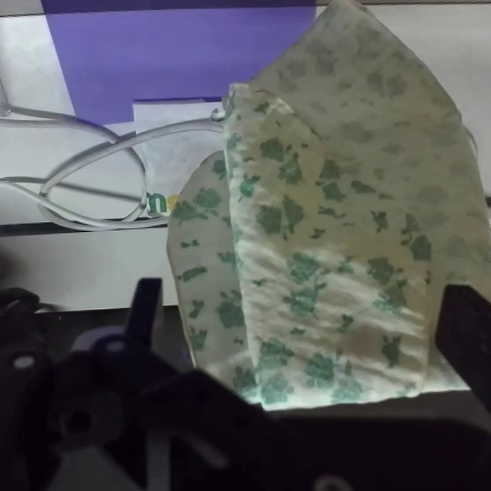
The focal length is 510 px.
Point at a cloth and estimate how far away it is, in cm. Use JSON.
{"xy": [331, 218], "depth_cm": 24.2}
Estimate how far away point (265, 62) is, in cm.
53.8
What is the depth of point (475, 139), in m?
0.618
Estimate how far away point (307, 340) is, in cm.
21.3
